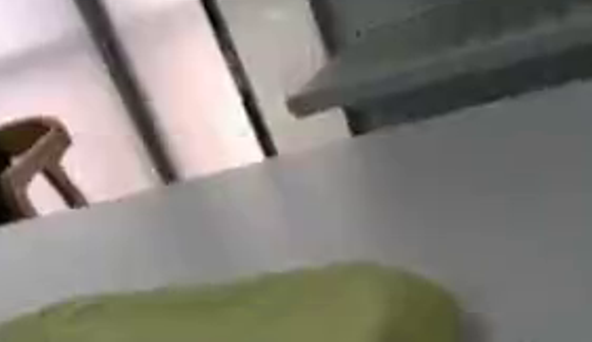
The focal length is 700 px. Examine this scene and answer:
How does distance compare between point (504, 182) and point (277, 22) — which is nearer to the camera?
point (504, 182)

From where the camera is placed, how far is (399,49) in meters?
1.300

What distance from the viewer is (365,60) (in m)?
1.330

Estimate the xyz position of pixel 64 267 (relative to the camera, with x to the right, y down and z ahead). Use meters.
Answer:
(-0.182, 0.079, 0.613)

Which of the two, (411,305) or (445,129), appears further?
(445,129)

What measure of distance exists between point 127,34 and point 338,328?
1.844m

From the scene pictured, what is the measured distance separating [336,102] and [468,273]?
901 millimetres

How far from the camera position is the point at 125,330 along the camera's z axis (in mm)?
368

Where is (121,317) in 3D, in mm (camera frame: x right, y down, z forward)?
(-87, 76, 381)

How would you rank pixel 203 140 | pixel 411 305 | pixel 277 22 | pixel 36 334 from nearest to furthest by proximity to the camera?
pixel 411 305 < pixel 36 334 < pixel 277 22 < pixel 203 140

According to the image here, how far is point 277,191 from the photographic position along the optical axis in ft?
1.943

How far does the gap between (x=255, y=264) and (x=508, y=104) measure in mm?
264

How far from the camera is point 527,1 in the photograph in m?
1.287

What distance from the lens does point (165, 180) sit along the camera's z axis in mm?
2145

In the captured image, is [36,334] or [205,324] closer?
[205,324]

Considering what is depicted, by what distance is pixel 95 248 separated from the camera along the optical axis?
623mm

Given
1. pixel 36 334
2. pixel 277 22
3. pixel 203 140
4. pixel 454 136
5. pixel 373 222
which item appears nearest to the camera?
pixel 36 334

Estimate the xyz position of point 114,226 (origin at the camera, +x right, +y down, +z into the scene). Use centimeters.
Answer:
(-15.5, 5.1, 66.7)

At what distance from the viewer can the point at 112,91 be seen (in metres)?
2.134

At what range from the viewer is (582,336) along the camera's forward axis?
0.262 meters

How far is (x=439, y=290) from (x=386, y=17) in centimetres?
127.5

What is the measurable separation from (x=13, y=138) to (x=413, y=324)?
1.980 metres

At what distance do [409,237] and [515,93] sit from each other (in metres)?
1.101
